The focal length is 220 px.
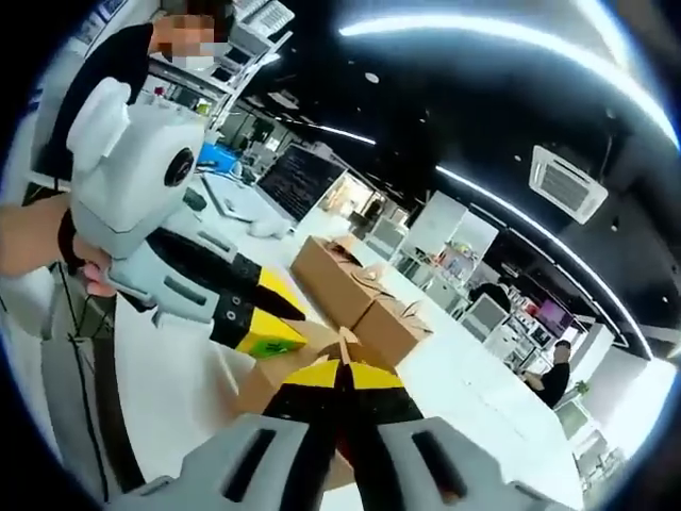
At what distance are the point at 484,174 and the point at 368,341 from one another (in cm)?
389.3

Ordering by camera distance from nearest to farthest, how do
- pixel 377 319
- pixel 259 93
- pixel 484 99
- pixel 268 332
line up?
pixel 268 332, pixel 377 319, pixel 484 99, pixel 259 93

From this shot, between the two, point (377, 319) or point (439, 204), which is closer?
point (377, 319)

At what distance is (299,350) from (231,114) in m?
6.58

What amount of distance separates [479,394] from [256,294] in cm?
57.0

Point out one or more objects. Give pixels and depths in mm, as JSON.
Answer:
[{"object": "dark laptop screen", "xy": [300, 181], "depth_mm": 730}, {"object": "box", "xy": [248, 390], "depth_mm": 129}]

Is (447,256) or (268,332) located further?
(447,256)

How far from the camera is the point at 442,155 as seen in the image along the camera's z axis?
11.751 feet

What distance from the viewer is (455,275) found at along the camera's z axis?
365.4 cm

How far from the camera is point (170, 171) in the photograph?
0.08 meters

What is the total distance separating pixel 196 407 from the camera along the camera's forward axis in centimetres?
12.1

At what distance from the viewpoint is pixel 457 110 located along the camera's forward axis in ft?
7.07

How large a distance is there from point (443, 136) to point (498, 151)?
1002 mm

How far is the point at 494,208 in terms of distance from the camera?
4005 millimetres

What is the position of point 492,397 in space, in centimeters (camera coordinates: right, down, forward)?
(40.2, 38.3, 41.8)

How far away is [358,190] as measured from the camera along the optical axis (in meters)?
5.22

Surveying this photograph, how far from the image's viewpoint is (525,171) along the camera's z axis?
213.9cm

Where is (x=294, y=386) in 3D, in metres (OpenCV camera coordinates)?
(-0.020, 0.051, 0.076)
